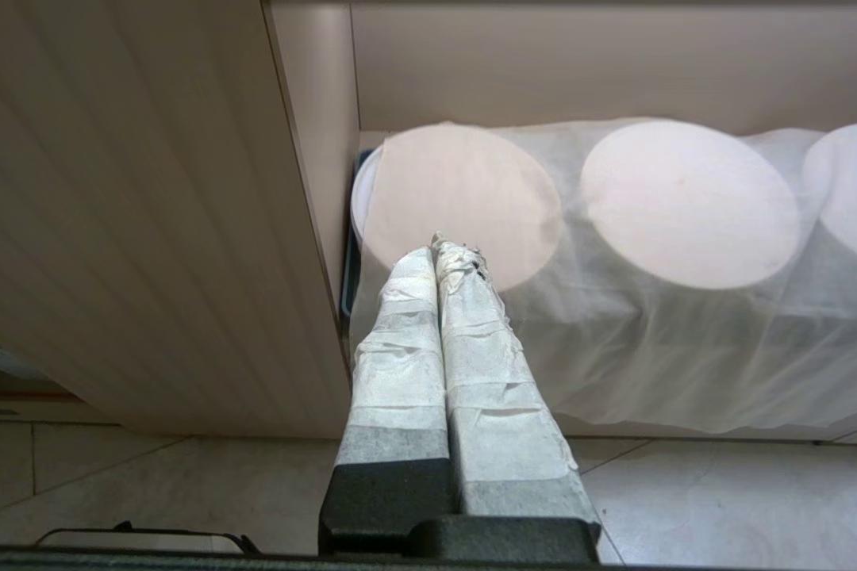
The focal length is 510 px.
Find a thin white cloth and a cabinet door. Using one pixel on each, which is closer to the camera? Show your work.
Thin white cloth: pixel (677, 333), depth ≈ 56.1 cm
Cabinet door: pixel (106, 222), depth ≈ 37.7 cm
Depths: 37.7 < 56.1
Closer: cabinet door
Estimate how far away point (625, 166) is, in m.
0.61
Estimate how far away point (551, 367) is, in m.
0.62
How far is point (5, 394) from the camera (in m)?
0.93
